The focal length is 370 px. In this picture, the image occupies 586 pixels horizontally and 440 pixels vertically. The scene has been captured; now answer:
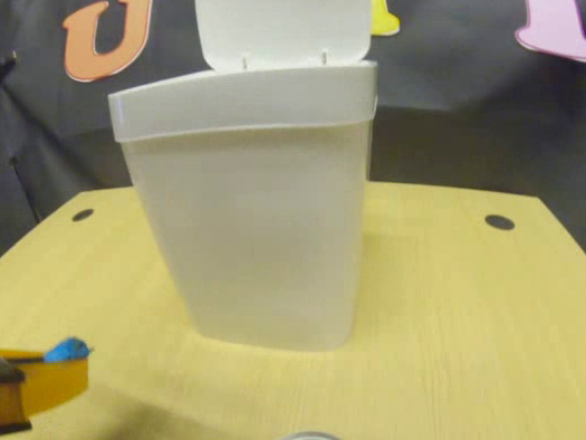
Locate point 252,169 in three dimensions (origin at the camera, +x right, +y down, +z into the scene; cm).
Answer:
(-2.7, -4.0, 24.0)

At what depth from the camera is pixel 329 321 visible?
308mm

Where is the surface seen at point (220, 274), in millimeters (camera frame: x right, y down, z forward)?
(-63, 51, 301)

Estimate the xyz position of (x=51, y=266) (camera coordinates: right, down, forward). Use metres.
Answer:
(-0.436, 0.061, 0.529)

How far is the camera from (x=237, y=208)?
0.852 ft

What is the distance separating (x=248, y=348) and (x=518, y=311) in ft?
1.035

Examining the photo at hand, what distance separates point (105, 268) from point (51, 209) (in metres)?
0.639

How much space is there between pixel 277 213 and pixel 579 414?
347mm

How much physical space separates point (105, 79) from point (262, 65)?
56.3 cm

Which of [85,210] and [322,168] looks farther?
[85,210]

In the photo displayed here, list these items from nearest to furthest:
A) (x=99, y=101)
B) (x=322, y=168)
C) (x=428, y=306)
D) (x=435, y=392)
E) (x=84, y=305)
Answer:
(x=322, y=168)
(x=435, y=392)
(x=428, y=306)
(x=84, y=305)
(x=99, y=101)

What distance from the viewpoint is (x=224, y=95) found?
0.703ft

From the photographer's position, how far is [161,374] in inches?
12.12

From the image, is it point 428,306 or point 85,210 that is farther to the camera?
point 85,210

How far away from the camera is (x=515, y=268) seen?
42.2 cm

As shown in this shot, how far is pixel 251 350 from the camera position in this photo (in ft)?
1.095

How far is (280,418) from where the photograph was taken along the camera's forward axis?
0.839 feet

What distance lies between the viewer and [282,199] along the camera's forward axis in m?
0.249

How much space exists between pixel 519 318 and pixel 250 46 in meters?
0.468

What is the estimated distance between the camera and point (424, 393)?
0.263 metres

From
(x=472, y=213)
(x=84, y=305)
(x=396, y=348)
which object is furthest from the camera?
(x=472, y=213)

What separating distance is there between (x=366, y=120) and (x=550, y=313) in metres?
0.342

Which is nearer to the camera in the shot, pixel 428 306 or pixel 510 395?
pixel 510 395
